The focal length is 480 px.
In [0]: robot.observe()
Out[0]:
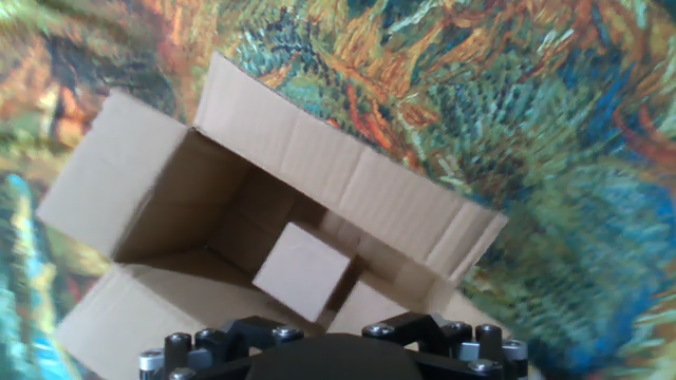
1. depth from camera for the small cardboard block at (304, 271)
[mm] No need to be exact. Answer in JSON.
{"answer_mm": 382}
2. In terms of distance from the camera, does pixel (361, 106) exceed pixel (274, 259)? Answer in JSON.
{"answer": true}
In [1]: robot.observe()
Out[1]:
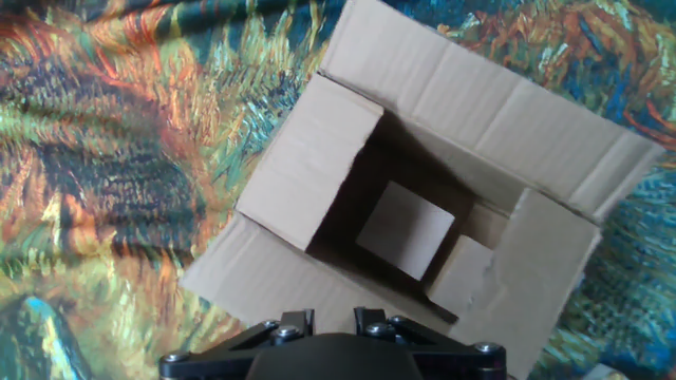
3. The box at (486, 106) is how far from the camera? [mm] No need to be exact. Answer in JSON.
{"answer_mm": 303}
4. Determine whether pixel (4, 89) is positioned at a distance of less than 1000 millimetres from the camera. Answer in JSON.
{"answer": true}
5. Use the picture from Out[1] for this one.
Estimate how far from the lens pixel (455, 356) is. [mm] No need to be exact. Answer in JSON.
{"answer_mm": 119}
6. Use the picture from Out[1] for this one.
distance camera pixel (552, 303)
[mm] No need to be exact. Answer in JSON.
{"answer_mm": 282}
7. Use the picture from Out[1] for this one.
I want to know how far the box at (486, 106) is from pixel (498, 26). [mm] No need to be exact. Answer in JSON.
{"answer_mm": 194}
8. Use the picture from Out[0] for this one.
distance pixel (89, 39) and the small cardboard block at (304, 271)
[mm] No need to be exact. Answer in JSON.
{"answer_mm": 330}
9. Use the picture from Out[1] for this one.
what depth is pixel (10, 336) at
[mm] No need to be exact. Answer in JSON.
{"answer_mm": 450}
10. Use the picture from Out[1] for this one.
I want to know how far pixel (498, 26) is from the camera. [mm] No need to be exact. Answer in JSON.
{"answer_mm": 458}
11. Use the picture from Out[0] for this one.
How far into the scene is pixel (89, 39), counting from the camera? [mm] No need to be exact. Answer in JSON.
{"answer_mm": 486}
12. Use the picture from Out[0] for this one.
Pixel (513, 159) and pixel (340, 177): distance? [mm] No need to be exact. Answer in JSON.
{"answer_mm": 210}
